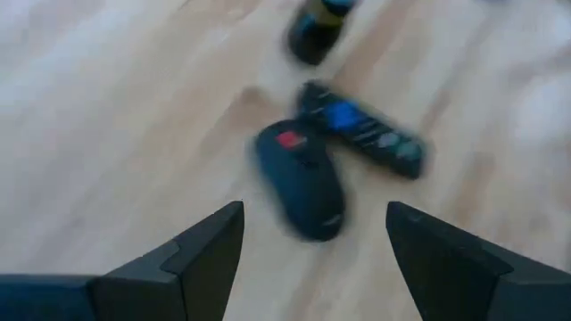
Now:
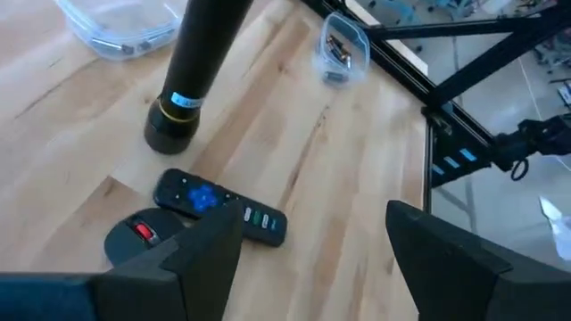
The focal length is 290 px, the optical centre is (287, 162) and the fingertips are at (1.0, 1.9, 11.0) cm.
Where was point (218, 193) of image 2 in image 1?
[357, 112]
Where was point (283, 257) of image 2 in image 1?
[419, 188]
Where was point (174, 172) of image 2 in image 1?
[315, 86]
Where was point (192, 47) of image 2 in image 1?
out of view
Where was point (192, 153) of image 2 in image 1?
[334, 64]
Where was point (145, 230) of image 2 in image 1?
[288, 140]
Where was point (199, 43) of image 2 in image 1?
out of view
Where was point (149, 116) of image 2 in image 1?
[294, 20]
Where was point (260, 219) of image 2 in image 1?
[398, 148]
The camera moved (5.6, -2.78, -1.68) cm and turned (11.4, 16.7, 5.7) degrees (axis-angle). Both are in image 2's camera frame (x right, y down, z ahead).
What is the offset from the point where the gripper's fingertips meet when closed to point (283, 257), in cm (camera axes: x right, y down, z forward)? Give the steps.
Same point in image 1: (419, 188)
Lens distortion: small
Corrected for the turn = (419, 188) rotated by (-11.4, -16.7, -5.7) degrees = (334, 235)
Parallax in x = 334 − 283 = 51 px
Pixels from centre = 334 − 287 = 47 px
Depth = (focal length × move right − pixels from centre × move ahead) / parallax = (290 × 5.6 − 47 × (-1.68)) / 51 = (1624 − (-78.96)) / 51 = 1702.96 / 51 = 33.4 cm
Right of the camera = (x − centre x) × depth / focal length = (283 − 287) × 33.4 / 290 = -0.5 cm
Down from the camera = (y − centre y) × depth / focal length = (257 − 162) × 33.4 / 290 = 10.9 cm
Offset = (right, down, depth) − fingertips = (-0.5, 10.9, 33.4) − (1.0, 1.9, 11.0) = (-1.5, 9.0, 22.4) cm
Between the fingers? no
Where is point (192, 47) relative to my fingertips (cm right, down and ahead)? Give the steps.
Same point in image 1: out of view, so can't triangulate
Depth ≈ 19.7 cm
Right of the camera = (x − centre x) × depth / focal length = (192 − 287) × 19.7 / 290 = -6.5 cm
Down from the camera = (y − centre y) × depth / focal length = (47 − 162) × 19.7 / 290 = -7.8 cm
Offset = (right, down, depth) − fingertips = (-6.5, -7.8, 19.7) − (1.0, 1.9, 11.0) = (-7.5, -9.7, 8.7) cm
Between the fingers? no
